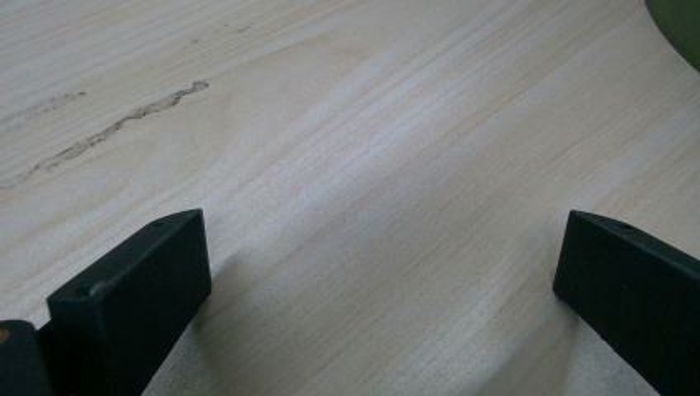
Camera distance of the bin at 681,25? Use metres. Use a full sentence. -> The range from the camera to the bin at 681,25 is 0.139 m.
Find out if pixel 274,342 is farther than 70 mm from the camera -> yes
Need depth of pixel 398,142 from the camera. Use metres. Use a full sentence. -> The camera is separated from pixel 398,142 by 0.121 m.
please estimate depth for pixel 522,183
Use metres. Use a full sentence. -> Looking through the camera, pixel 522,183 is about 0.114 m away.
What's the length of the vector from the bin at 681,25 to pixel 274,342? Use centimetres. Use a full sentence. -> A string stretched from the bin at 681,25 to pixel 274,342 would measure 18.7 cm.
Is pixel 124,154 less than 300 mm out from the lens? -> yes
